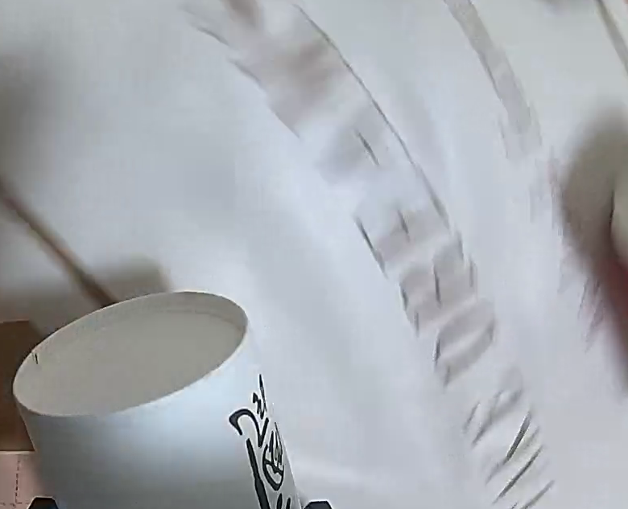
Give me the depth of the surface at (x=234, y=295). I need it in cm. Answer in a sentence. The image puts the surface at (x=234, y=295) at a depth of 15.5 cm.
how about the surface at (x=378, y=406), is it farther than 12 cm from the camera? yes
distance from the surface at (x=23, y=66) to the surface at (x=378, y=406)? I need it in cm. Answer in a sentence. Between the surface at (x=23, y=66) and the surface at (x=378, y=406), the distance is 16.8 cm.
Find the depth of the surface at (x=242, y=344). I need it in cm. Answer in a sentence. In camera coordinates, the surface at (x=242, y=344) has a depth of 9.2 cm.
